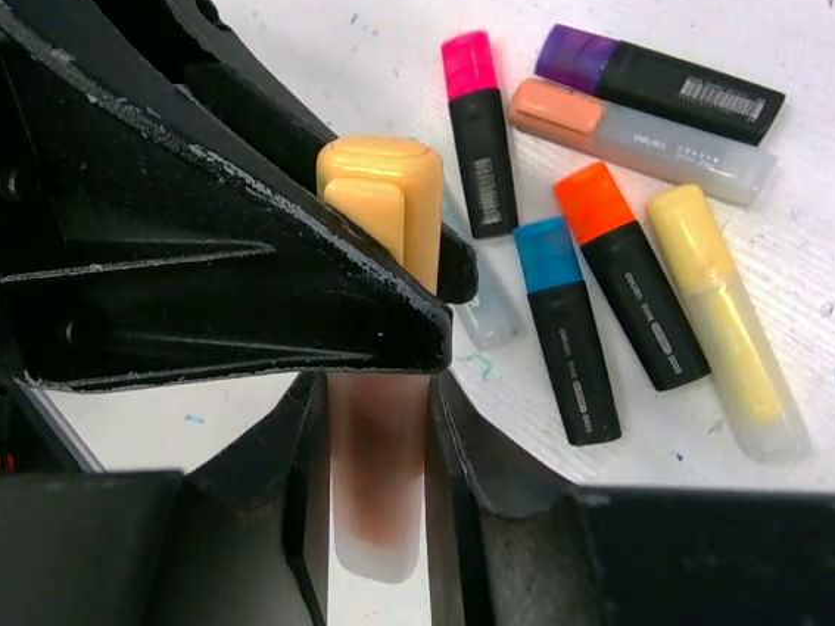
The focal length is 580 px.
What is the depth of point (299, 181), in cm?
12.2
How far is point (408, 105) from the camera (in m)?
0.324
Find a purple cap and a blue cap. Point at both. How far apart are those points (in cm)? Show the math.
Purple cap: at (573, 55), depth ≈ 27.0 cm
Blue cap: at (544, 242), depth ≈ 27.0 cm
Difference across the image ≈ 8.9 cm
Depth difference = 27.0 − 27.0 = 0.0 cm
Distance = √(difference across the image² + depth difference²) = √(8.9² + 0.0²) = 8.9 cm
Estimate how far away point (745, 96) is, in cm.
24.0
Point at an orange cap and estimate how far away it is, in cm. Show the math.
Pixel: (597, 209)
Edges: (577, 171), (607, 232)
Size in the image = √((607 − 577)² + (232 − 171)²) = 68 px
Actual size ≈ 3.1 cm
Distance = focal length × actual size / size in the image = 580 × 3.1 / 68 = 26.4 cm
